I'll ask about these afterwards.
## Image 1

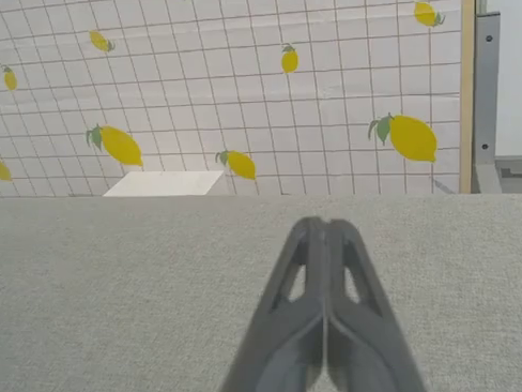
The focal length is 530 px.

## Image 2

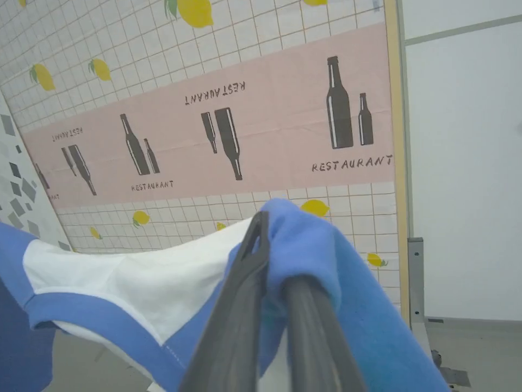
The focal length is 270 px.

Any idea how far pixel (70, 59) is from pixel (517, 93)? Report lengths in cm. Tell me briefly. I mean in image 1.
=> About 88.2 cm apart.
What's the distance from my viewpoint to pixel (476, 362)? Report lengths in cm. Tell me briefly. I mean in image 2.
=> That's 75.5 cm.
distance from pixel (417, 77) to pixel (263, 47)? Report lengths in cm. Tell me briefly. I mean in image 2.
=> Roughly 39.0 cm.
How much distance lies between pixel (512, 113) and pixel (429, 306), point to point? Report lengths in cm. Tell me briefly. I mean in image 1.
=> roughly 86.5 cm
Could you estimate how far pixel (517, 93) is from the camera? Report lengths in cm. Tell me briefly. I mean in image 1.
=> 100.9 cm, roughly.
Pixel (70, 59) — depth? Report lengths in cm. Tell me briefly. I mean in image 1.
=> Around 105.5 cm.
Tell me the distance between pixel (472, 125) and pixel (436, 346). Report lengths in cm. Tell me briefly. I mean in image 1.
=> 68.4 cm
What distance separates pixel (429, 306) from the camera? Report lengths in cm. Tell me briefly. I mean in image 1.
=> It's 30.4 cm away.
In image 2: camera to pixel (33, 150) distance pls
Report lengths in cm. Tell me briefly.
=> Estimated at 101.4 cm.
